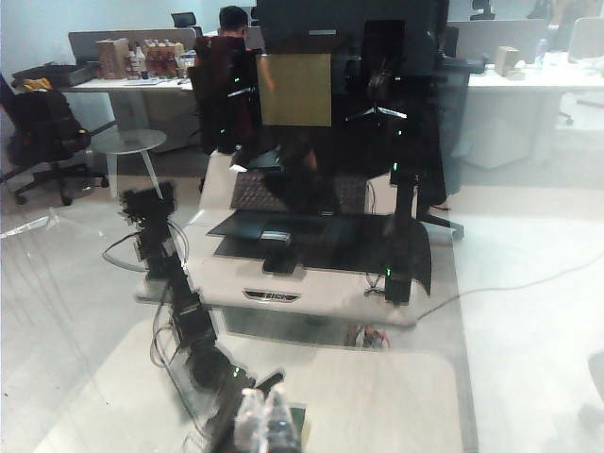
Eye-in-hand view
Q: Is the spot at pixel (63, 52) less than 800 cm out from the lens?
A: Yes.
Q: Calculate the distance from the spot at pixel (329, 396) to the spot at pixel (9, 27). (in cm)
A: Straight line: 383.7 cm.
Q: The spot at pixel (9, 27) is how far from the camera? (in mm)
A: Looks like 3267 mm.
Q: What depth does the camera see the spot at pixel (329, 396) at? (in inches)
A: Close to 32.7 in.
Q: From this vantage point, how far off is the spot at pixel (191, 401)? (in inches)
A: The camera is 32.8 in from the spot at pixel (191, 401).
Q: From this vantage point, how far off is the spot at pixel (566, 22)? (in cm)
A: I'd estimate 327.7 cm.
